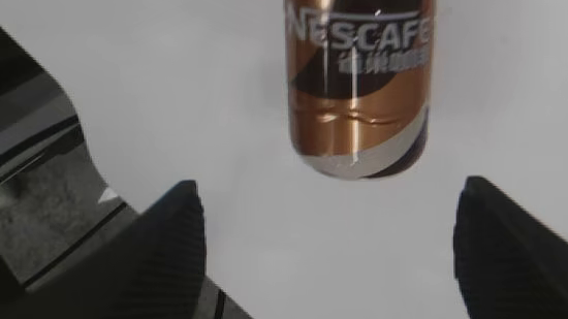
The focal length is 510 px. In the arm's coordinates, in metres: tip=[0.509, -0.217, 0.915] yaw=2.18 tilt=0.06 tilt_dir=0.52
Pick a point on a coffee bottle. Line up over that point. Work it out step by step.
Coffee bottle: pixel (358, 24)
Where the gripper would land: (325, 74)
Gap right in the image ≈ 0.011 m
Gap up in the image ≈ 0.018 m
Image right, in the arm's axes = (cos(yaw), sin(yaw)) = (cos(2.18), sin(2.18)) = (-0.572, 0.820)
Image up, in the arm's axes = (-sin(yaw), cos(yaw)) = (-0.820, -0.572)
Move = gap right × image right + gap up × image up = 0.011 × (-0.572, 0.820) + 0.018 × (-0.820, -0.572) = (-0.021, -0.001) m
New position = tip + move = (0.509, -0.217) + (-0.021, -0.001) = (0.488, -0.218) m
Distance to move = √((-0.021)² + (-0.001)²) = 0.021 m
Lined up before the move (within 0.02 m)? 0.021 ≥ 0.02, so no
